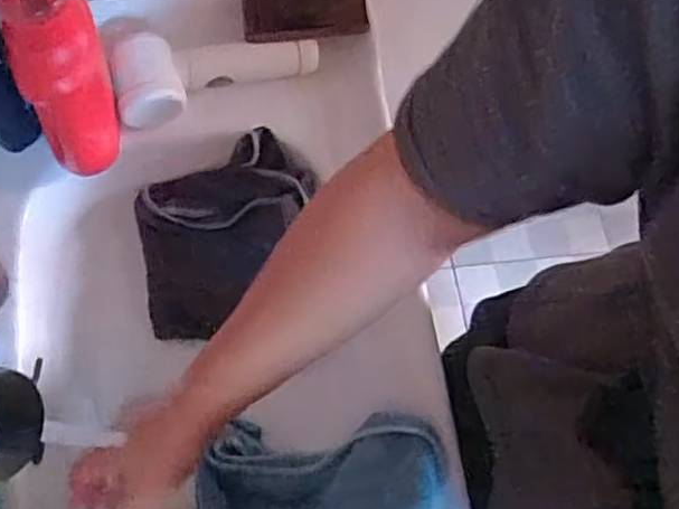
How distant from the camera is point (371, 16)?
646 mm

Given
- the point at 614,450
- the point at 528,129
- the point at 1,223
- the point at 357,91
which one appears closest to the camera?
the point at 528,129

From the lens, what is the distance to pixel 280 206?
65.3 cm

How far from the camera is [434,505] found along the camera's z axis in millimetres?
507

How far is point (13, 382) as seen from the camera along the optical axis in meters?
0.309

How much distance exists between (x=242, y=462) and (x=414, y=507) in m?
0.181

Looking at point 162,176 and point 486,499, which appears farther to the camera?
point 162,176

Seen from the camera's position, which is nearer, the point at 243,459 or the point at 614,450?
the point at 614,450

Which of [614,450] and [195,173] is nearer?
[614,450]

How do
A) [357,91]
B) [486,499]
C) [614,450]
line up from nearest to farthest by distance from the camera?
[614,450] < [486,499] < [357,91]

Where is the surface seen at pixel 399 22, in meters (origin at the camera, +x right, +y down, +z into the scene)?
(0.060, -0.240, 0.720)

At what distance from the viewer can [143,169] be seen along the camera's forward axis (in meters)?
0.651

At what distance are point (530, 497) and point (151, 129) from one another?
1.398 feet

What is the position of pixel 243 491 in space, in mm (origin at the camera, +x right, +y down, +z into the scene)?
(-86, 206, 605)

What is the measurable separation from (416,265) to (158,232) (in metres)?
0.324

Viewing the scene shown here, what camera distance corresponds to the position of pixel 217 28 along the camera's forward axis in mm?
660

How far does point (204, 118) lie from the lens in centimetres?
63.9

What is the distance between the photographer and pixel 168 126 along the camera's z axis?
62.9cm

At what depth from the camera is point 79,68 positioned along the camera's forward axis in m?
0.465

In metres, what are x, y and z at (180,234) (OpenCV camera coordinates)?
(-0.157, -0.019, 0.662)

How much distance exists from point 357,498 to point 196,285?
255 millimetres

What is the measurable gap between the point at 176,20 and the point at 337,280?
1.207ft

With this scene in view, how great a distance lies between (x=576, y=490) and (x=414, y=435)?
0.494ft
